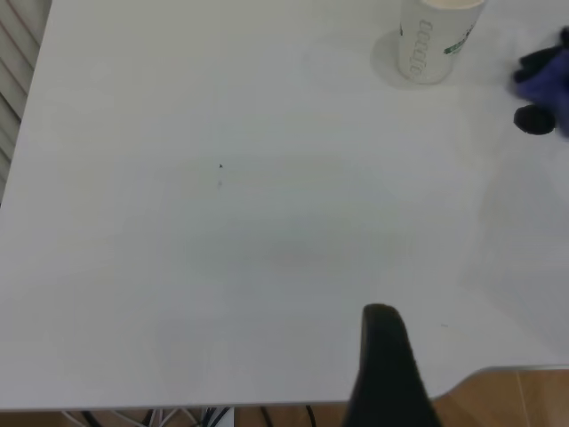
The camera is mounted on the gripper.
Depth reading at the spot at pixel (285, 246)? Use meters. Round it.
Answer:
0.51 meters.
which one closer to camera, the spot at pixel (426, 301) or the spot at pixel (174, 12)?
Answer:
Looks like the spot at pixel (426, 301).
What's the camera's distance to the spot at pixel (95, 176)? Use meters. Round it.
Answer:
Close to 0.55 meters.
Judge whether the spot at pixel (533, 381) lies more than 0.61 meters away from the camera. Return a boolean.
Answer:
true
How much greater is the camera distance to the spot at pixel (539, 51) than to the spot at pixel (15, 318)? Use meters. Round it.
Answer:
Something like 0.10 meters.
